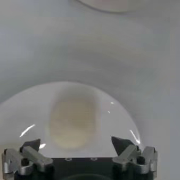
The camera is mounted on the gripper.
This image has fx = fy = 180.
(1) Would the bun @ 73,123 make it through a 49 mm-wide passage? True or false?
Solution: False
(2) Find the depth of the bun @ 73,123.
Solution: About 309 mm from the camera.
